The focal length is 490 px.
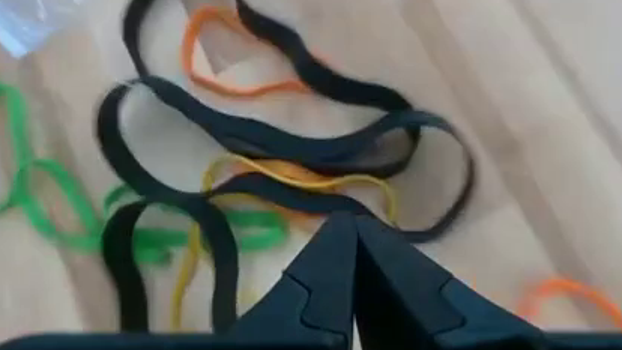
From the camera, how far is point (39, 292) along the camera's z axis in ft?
0.668

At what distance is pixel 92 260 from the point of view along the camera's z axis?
20.4 centimetres

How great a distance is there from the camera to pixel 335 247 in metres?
0.087

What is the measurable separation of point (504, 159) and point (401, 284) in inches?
5.58

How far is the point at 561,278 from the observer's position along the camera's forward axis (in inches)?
7.26

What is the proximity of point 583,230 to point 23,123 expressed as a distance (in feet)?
0.801

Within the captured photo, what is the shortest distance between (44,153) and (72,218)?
3.4 centimetres

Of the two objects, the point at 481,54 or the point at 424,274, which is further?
the point at 481,54

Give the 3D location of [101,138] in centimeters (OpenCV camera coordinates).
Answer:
(-9.3, -1.6, 21.6)

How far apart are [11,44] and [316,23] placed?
14.8 cm

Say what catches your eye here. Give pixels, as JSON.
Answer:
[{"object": "yellow band", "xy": [313, 178]}, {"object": "orange band", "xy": [230, 74]}]

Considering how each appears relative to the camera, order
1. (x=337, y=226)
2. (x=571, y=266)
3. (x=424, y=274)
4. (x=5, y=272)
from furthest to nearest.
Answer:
(x=5, y=272), (x=571, y=266), (x=337, y=226), (x=424, y=274)

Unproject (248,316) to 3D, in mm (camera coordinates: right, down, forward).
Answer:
(-8, 18, 64)

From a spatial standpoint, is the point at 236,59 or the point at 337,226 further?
the point at 236,59

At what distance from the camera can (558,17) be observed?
208 millimetres

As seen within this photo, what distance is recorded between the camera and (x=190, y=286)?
0.198 m

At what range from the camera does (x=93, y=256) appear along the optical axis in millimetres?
205

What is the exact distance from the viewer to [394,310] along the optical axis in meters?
0.073
